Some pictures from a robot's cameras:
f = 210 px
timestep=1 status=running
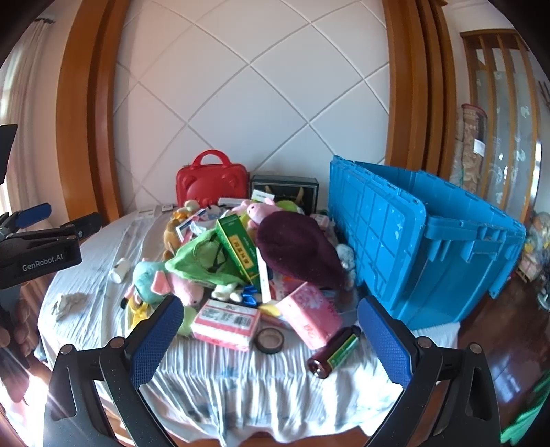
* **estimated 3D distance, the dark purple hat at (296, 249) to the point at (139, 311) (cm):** 38.0
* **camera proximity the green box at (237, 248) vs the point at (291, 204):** green box at (237, 248)
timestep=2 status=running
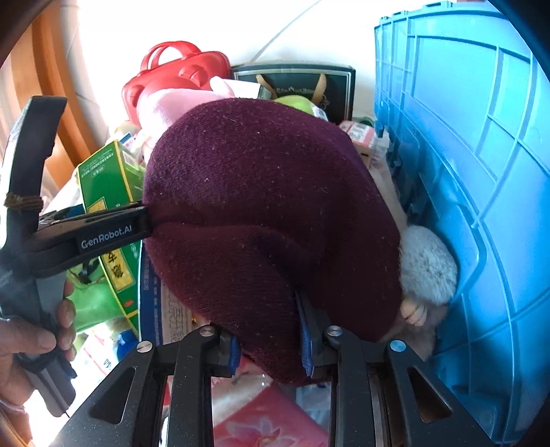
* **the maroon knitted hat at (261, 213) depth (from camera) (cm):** 9.5
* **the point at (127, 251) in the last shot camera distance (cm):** 15.1
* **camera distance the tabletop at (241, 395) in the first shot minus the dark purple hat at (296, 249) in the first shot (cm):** -12.6
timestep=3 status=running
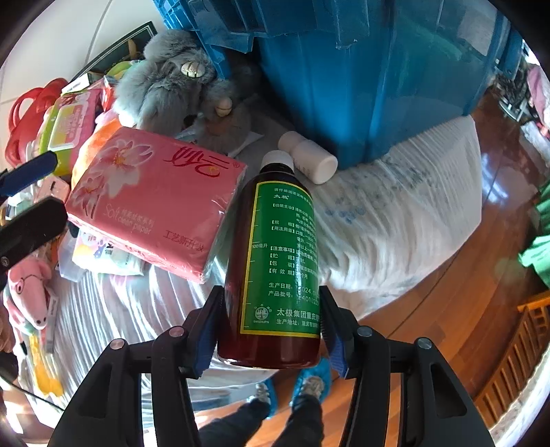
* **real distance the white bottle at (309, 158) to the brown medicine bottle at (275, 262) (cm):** 9.6
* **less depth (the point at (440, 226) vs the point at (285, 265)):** point at (285, 265)
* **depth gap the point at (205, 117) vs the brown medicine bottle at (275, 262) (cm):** 7.5
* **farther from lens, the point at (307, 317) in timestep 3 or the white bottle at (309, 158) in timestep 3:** white bottle at (309, 158) in timestep 3
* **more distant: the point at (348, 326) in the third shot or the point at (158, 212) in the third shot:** point at (158, 212) in the third shot
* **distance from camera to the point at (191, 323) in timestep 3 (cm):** 8.1
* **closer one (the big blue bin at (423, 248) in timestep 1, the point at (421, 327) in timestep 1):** big blue bin at (423, 248) in timestep 1
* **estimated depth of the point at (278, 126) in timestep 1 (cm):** 92.7
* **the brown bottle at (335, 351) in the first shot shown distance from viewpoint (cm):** 31.4
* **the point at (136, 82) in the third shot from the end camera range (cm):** 72.2
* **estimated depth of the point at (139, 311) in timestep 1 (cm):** 38.7
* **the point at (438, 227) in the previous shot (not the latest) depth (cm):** 11.0
